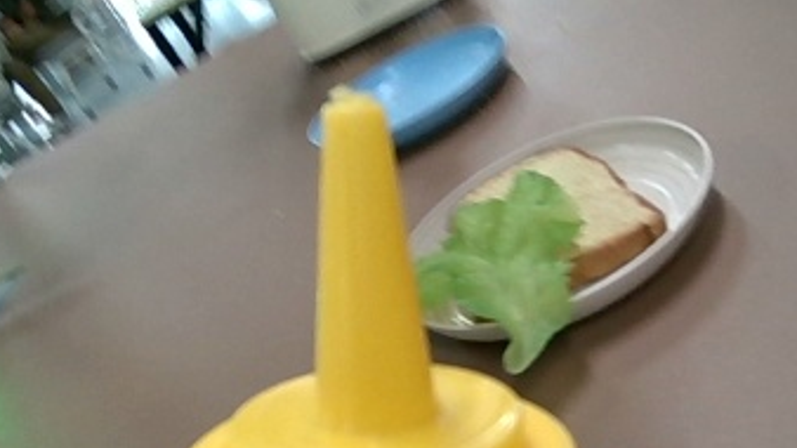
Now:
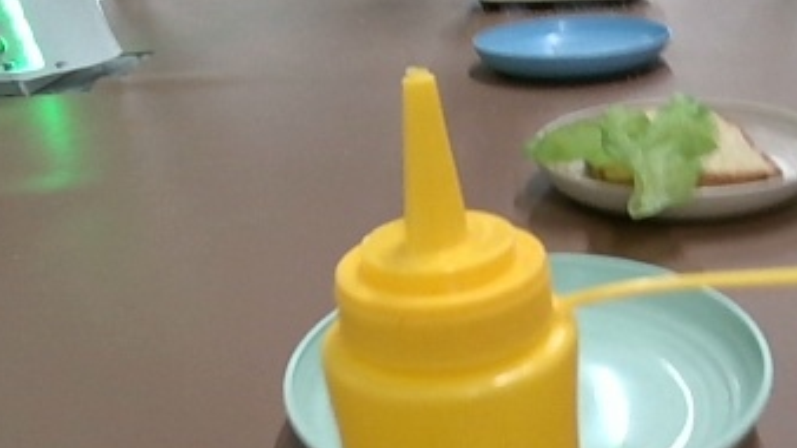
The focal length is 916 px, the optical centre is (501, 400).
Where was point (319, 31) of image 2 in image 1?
[170, 168]
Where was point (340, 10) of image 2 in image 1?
[182, 130]
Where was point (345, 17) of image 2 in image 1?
[189, 138]
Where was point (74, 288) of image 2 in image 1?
out of view
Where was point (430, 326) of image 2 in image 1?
moved
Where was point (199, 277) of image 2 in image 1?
out of view
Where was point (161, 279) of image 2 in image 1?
out of view
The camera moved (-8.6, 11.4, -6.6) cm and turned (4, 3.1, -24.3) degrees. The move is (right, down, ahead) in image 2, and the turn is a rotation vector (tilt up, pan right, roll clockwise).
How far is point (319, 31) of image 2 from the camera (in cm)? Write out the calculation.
In image 1: (170, 168)
Lens distortion: small
Corrected for the turn = (170, 168) rotated by (-4, -3.1, 24.3) degrees = (234, 105)
Parallax in x = 234 − 319 = -85 px
Pixels from centre = 234 − 501 = -267 px
Depth = (focal length × move right − pixels from centre × move ahead) / parallax = (916 × (-8.6) − (-267) × (-6.6)) / (-85) = (-7877.6 − 1762.2) / (-85) = -9639.8 / (-85) = 113.4 cm
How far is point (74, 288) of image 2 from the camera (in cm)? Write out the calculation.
In image 1: out of view, so can't triangulate
Estimated depth ≈ 52.4 cm
